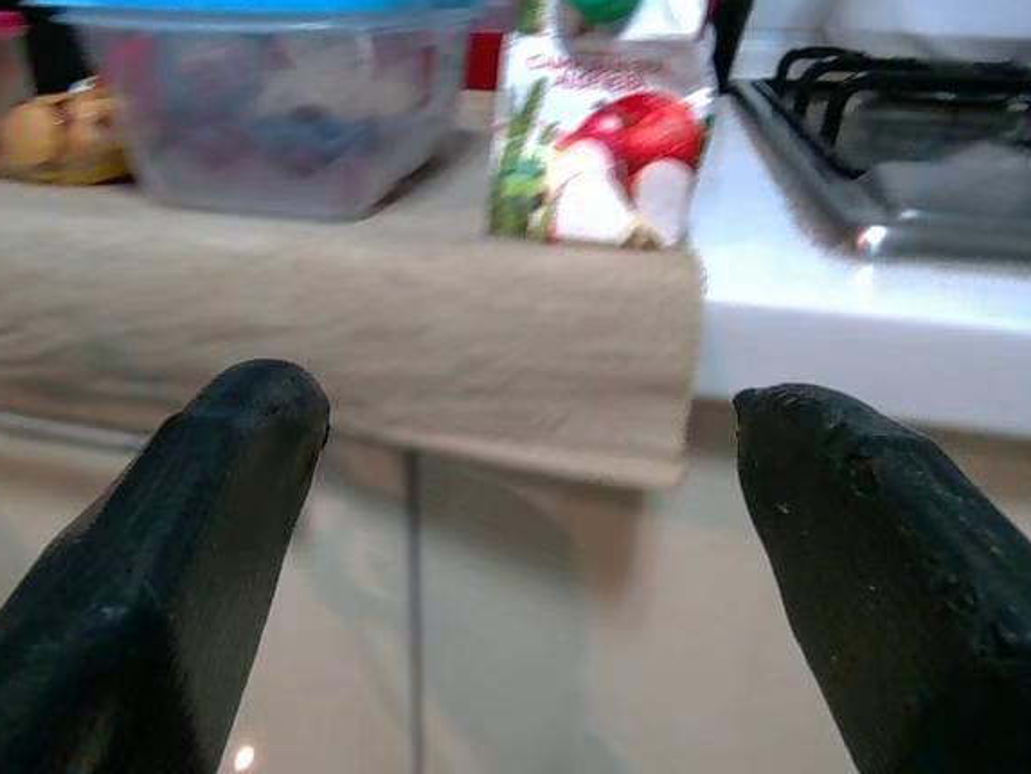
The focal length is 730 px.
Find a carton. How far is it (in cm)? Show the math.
Position in the image: (603, 81)
Edge pixels: (502, 60), (716, 84)
Span in the image = √((716 - 502)² + (84 - 60)²) = 215 px
Actual span ≈ 7.3 cm
Depth = focal length × actual span / span in the image = 730 × 7.3 / 215 = 24.8 cm
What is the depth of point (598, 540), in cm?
31.1
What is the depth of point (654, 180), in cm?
24.6
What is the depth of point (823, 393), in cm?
8.9
